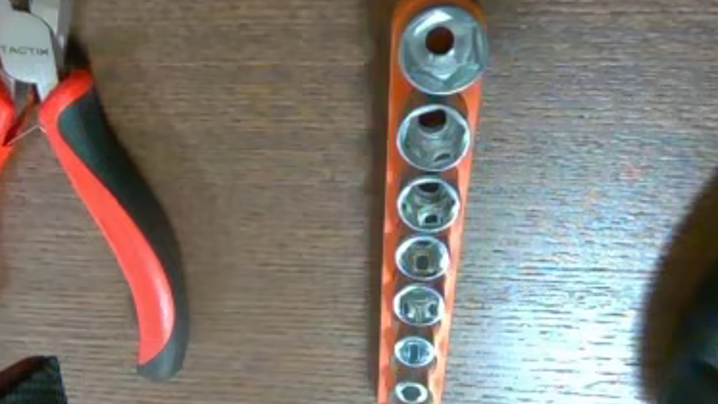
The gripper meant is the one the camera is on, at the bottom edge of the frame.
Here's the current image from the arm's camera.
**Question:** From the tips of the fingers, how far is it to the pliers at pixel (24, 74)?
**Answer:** The separation between the fingertips and the pliers at pixel (24, 74) measures 9.4 centimeters.

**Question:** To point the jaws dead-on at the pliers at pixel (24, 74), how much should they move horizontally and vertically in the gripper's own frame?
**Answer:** Aligning the claw with the pliers at pixel (24, 74) in the end effector's frame takes 7.0 centimeters to the left and 3.4 centimeters up.

